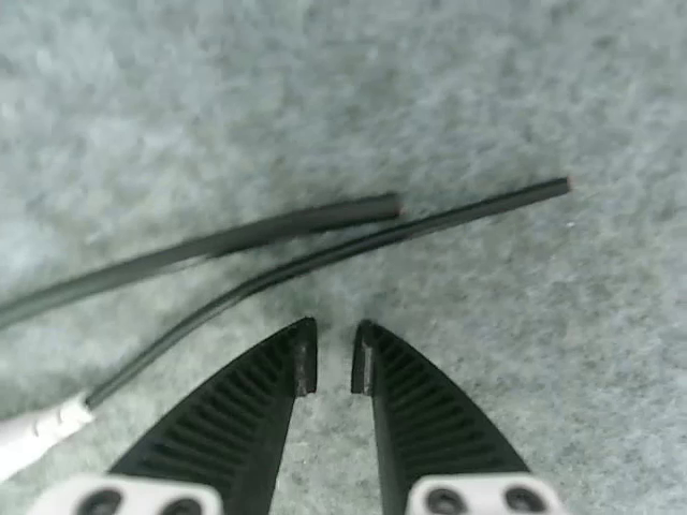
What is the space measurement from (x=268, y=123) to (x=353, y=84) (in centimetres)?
2.0

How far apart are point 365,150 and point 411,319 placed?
45 mm

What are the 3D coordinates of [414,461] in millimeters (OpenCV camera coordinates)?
(13, 36, 84)

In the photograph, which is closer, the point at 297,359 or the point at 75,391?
the point at 297,359

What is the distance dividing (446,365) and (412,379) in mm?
32

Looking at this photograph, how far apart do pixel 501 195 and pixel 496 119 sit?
0.056ft

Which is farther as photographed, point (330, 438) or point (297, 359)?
point (330, 438)

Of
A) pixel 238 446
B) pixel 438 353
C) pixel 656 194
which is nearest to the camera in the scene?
pixel 238 446

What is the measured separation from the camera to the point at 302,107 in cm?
10.4

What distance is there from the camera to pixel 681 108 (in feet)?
0.328

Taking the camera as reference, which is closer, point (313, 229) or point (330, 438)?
point (313, 229)

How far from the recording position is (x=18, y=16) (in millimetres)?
97

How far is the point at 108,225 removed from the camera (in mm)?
116

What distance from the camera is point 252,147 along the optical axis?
0.108 meters

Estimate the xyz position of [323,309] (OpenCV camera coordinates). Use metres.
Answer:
(-0.004, 0.015, 0.125)

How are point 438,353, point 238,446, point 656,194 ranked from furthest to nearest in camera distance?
point 438,353 → point 656,194 → point 238,446

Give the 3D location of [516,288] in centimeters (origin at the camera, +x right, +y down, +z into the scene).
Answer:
(4.4, 0.9, 12.1)

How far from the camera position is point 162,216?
115 mm

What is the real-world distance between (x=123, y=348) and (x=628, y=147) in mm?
131

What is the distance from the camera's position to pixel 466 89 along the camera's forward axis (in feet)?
0.334

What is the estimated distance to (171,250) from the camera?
11.8 cm

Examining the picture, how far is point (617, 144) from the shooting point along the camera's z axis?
10.4 cm

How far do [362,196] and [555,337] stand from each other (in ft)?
0.206
